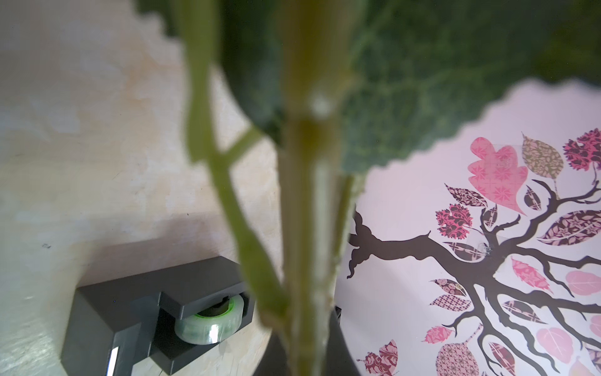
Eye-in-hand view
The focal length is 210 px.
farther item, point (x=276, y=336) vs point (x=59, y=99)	point (x=59, y=99)
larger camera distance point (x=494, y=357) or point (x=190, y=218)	point (x=494, y=357)
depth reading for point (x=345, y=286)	69.3 cm
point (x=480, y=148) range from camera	53.1 cm
